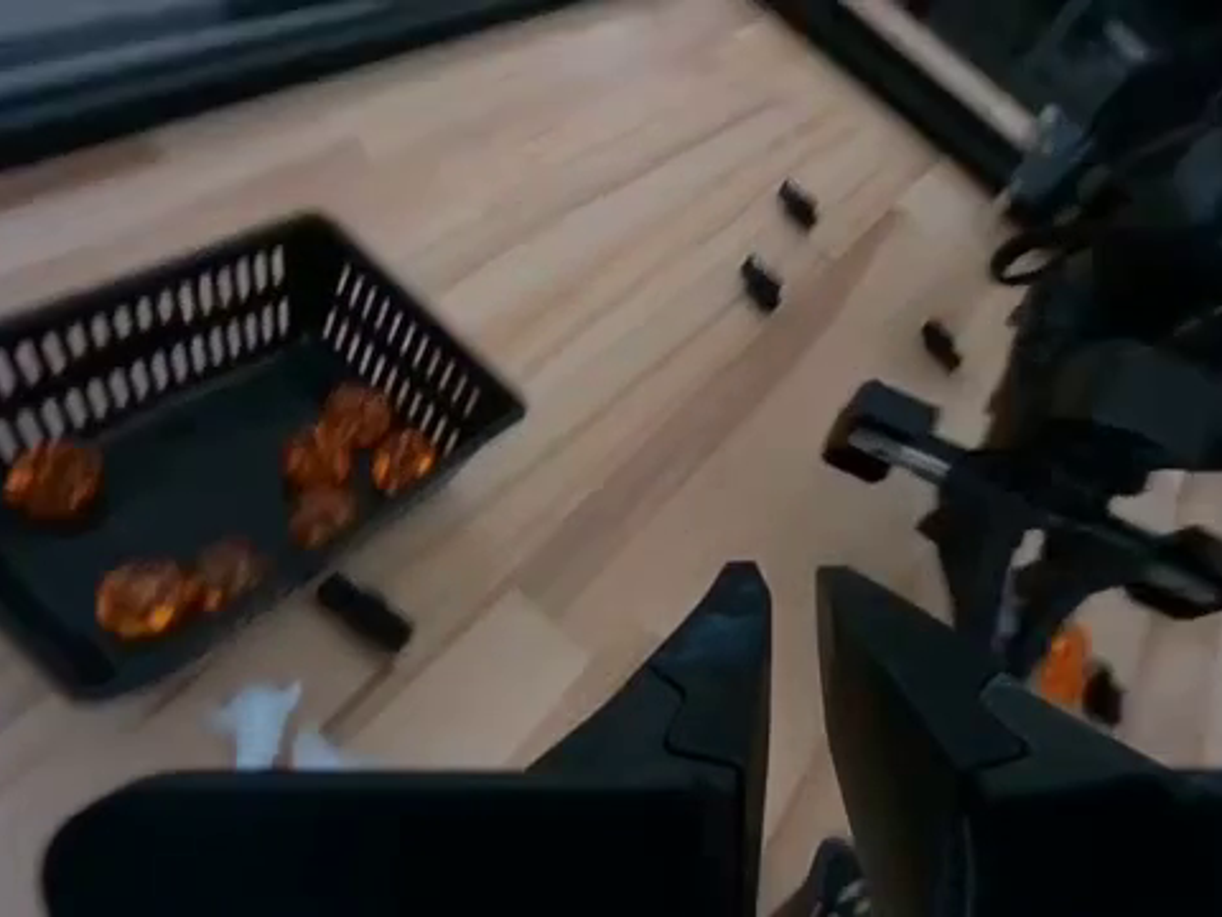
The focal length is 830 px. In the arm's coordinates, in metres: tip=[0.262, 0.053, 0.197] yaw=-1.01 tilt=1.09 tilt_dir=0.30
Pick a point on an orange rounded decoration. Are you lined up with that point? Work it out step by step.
Orange rounded decoration: pixel (54, 475)
Going straight down, the gripper lands at: (473, 905)
Error right in the picture ≈ -0.155 m
Error up in the picture ≈ 0.105 m
Picture right, in the arm's axes = (cos(yaw), sin(yaw)) = (cos(-1.01), sin(-1.01)) = (0.532, -0.847)
Picture up, in the arm's axes = (-sin(yaw), cos(yaw)) = (0.847, 0.532)
Move = error right × picture right + error up × picture up = -0.155 × (0.532, -0.847) + 0.105 × (0.847, 0.532) = (0.006, 0.187) m
Goal = tip + move = (0.262, 0.053) + (0.006, 0.187) = (0.268, 0.240) m
Distance to move = √(0.006² + 0.187²) = 0.187 m
Lined up (within 0.02 m)? 0.187 ≥ 0.02, so no
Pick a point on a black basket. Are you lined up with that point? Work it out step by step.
Black basket: pixel (179, 365)
Going straight down, the gripper lands at: (473, 905)
Error right in the picture ≈ -0.138 m
Error up in the picture ≈ 0.154 m
Picture right, in the arm's axes = (cos(yaw), sin(yaw)) = (cos(-1.01), sin(-1.01)) = (0.532, -0.847)
Picture up, in the arm's axes = (-sin(yaw), cos(yaw)) = (0.847, 0.532)
Move = error right × picture right + error up × picture up = -0.138 × (0.532, -0.847) + 0.154 × (0.847, 0.532) = (0.057, 0.199) m
Goal = tip + move = (0.262, 0.053) + (0.057, 0.199) = (0.319, 0.252) m
Distance to move = √(0.057² + 0.199²) = 0.207 m
Lined up (within 0.02 m)? 0.207 ≥ 0.02, so no
